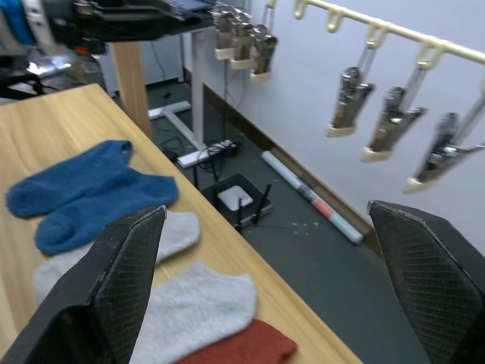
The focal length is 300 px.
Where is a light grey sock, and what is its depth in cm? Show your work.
Location: (204, 306)
Endpoints: (171, 279), (203, 347)
Size in pixels = sqrt((203 - 171)**2 + (347 - 279)**2) = 75 px
Real size ~ 8.1 cm
Distance from the camera = focal length * real size / size in pixels = 300 * 8.1 / 75 = 32.4 cm
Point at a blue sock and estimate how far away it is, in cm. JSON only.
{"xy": [48, 189], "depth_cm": 40.9}
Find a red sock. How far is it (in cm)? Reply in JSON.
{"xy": [260, 344], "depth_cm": 29.6}
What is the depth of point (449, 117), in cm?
21.1
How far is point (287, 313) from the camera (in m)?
0.33
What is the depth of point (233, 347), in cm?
29.2
